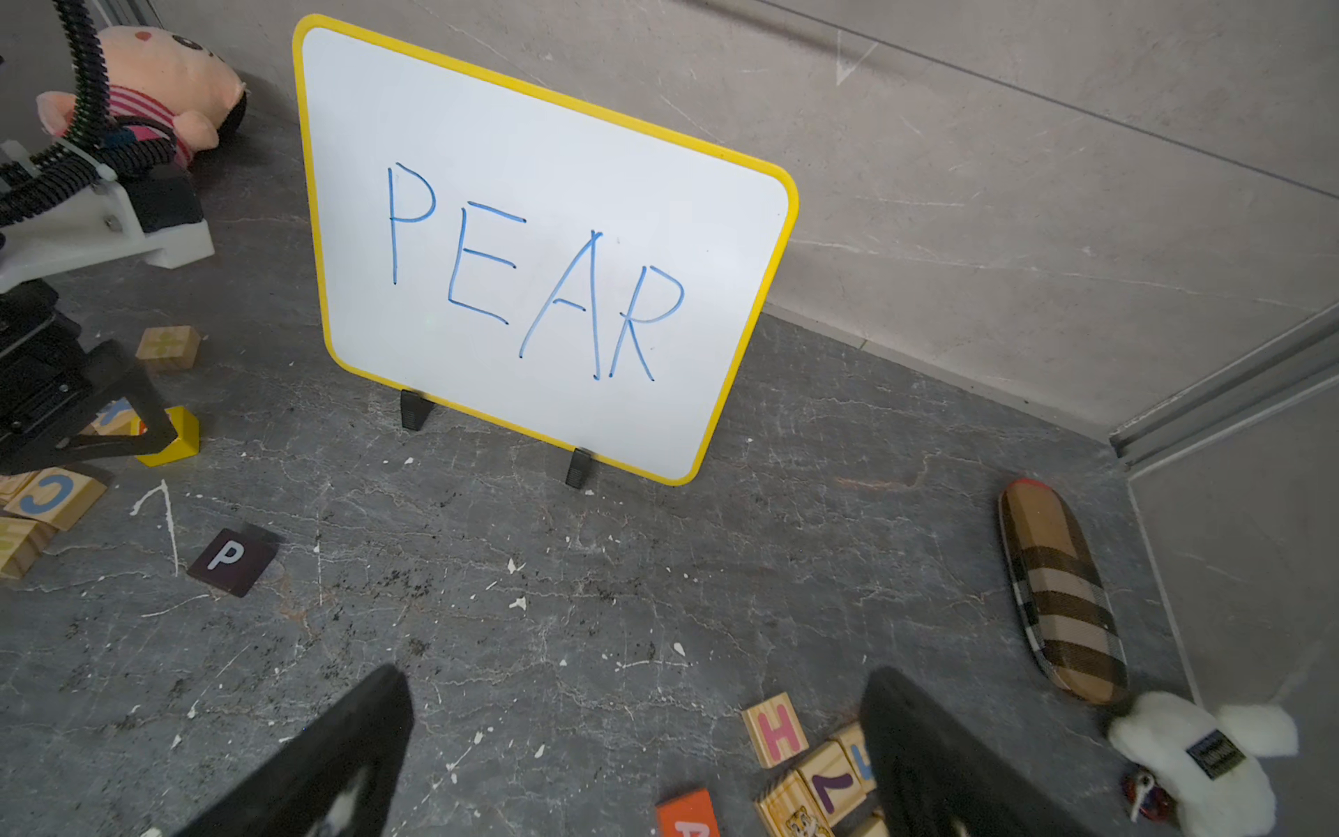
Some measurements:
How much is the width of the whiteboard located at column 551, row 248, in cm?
Probably around 30 cm.
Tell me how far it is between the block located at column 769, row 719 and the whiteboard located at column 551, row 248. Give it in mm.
Best guess: 306 mm.
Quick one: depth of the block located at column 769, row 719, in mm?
Maybe 292 mm.
